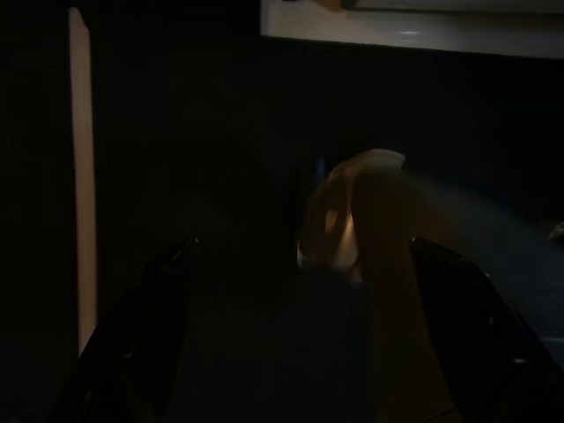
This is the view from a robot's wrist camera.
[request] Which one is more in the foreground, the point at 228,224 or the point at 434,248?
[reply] point at 434,248
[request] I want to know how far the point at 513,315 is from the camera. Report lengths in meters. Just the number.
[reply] 0.072
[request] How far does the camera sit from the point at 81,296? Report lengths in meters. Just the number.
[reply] 0.616
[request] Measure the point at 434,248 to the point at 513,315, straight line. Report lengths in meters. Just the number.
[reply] 0.030
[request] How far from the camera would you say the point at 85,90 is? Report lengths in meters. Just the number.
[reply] 0.607
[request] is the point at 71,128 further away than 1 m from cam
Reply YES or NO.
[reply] NO.
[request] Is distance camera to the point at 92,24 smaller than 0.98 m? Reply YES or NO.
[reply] YES.
